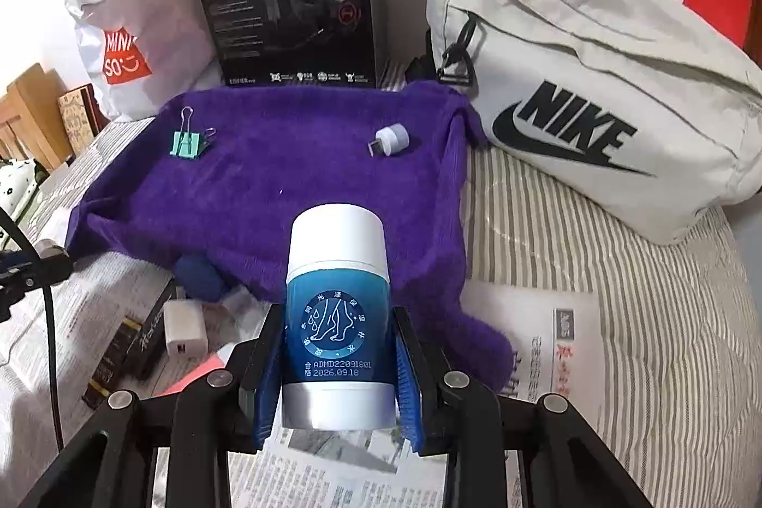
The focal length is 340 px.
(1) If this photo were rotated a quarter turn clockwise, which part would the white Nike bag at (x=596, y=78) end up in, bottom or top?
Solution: bottom
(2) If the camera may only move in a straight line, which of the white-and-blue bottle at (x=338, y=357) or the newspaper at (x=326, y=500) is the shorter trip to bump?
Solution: the white-and-blue bottle
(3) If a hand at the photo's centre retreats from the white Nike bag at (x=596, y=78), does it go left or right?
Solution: left
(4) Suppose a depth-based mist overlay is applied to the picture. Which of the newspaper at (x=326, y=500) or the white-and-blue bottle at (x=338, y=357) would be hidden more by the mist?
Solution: the newspaper
